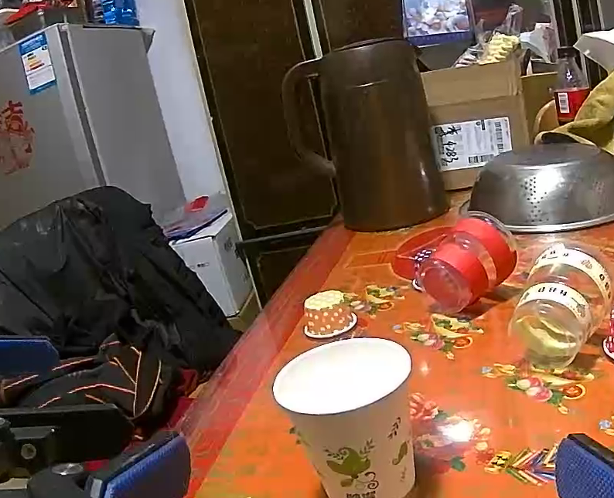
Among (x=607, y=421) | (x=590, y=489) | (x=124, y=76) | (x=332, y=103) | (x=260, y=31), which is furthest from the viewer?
(x=124, y=76)

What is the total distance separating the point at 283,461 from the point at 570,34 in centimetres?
125.7

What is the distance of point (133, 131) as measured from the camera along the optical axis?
5.792ft

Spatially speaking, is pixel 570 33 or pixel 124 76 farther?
pixel 124 76

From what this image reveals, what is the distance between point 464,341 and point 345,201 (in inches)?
15.75

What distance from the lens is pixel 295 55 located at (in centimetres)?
136.9

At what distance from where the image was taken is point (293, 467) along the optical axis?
35.4cm

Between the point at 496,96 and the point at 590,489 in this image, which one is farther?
the point at 496,96

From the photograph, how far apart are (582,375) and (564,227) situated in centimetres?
31.2

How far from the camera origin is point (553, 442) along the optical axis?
306 mm

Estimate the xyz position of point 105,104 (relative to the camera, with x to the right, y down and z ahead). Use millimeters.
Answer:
(-603, -434, 1607)

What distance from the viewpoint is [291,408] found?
271mm

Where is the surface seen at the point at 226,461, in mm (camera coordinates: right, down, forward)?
(-58, 145, 376)

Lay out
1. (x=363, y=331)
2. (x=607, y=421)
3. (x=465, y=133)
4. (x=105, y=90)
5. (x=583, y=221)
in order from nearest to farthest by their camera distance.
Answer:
1. (x=607, y=421)
2. (x=363, y=331)
3. (x=583, y=221)
4. (x=465, y=133)
5. (x=105, y=90)

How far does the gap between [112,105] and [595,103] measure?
136.2 cm

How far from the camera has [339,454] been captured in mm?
269

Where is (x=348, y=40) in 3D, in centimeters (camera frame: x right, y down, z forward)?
(9.0, -50.6, 132.9)

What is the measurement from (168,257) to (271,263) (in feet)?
1.245

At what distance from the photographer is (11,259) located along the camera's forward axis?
3.864 ft

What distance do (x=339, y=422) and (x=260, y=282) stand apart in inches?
53.23

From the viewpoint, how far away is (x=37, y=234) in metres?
1.222

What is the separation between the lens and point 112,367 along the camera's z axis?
1.105 meters

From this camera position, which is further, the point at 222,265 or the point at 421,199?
the point at 222,265
